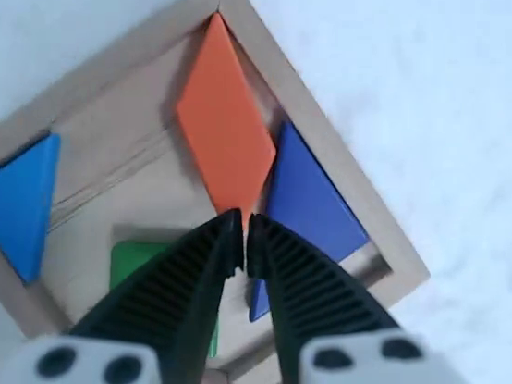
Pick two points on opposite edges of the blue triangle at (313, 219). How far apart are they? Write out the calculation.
Real size ≈ 4.0 cm
Endpoints: (275, 164), (341, 260)
Size in the image = √((341 − 275)² + (260 − 164)²) = 116 px
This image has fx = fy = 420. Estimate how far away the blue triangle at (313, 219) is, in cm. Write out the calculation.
Distance = focal length × real size ÷ size in the image = 420 × 4.0 ÷ 116 = 14.5 cm
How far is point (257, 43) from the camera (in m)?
0.130
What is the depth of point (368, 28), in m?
0.133
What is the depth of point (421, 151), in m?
0.139
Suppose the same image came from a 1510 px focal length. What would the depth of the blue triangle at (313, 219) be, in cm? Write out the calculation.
Distance = focal length × real size ÷ size in the image = 1510 × 4.0 ÷ 116 = 52.1 cm
